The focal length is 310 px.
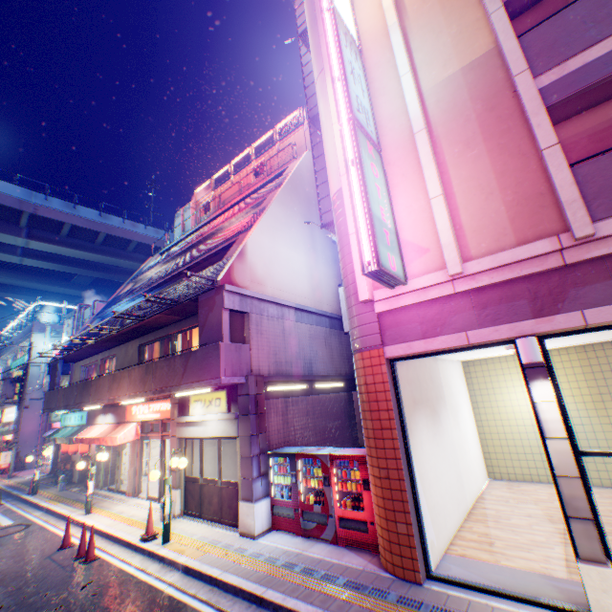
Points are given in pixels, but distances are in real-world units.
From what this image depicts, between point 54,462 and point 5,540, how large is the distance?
565 inches

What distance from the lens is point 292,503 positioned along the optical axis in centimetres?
852

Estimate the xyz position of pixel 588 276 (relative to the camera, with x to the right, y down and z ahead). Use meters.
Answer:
(4.66, -0.48, 5.04)

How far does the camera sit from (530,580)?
5.55m

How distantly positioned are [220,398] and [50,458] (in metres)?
22.2

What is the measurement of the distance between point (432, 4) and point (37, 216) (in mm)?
40767

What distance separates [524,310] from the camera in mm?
5504

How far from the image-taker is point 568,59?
18.3ft

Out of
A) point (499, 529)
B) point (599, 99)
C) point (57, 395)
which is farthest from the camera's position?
point (57, 395)

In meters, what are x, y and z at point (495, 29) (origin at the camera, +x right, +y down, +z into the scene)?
(3.91, -5.71, 6.31)

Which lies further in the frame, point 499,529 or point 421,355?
point 499,529

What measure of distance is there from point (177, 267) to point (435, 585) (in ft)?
52.2

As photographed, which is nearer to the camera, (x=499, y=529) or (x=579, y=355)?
(x=499, y=529)

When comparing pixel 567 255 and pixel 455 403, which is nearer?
pixel 567 255

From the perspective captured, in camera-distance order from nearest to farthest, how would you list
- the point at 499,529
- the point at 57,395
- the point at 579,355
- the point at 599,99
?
the point at 599,99 < the point at 499,529 < the point at 579,355 < the point at 57,395

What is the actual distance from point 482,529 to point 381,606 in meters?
3.97

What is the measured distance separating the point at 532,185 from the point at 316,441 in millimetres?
10158

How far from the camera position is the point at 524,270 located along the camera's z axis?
5500 mm

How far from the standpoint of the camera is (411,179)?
7.25 m

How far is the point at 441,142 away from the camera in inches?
274

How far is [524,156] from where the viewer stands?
5879 mm

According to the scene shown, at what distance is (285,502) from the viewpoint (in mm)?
8656

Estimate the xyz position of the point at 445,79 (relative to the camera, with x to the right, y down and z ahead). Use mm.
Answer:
(3254, -5289, 7156)
